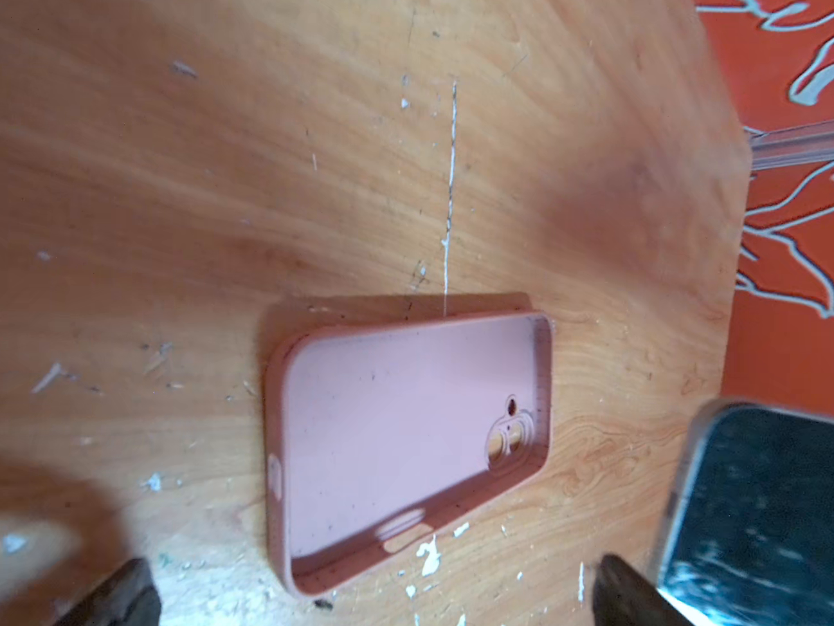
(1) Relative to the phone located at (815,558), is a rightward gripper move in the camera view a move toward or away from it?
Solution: toward
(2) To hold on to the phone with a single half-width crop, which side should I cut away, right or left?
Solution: left
